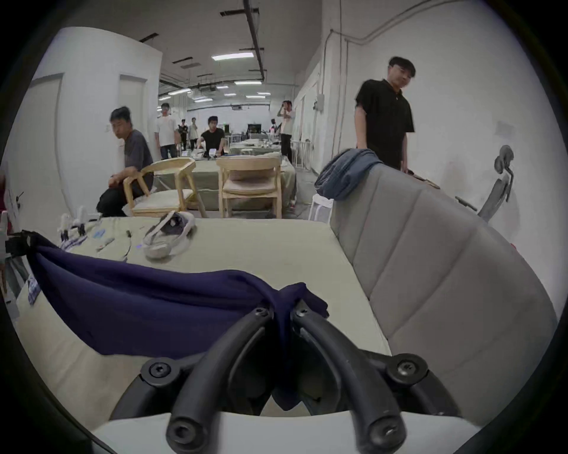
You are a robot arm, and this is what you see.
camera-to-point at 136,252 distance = 54.5 cm.
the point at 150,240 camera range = 52.2 cm.
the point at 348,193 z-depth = 59.3 cm.
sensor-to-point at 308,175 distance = 399.5 cm.
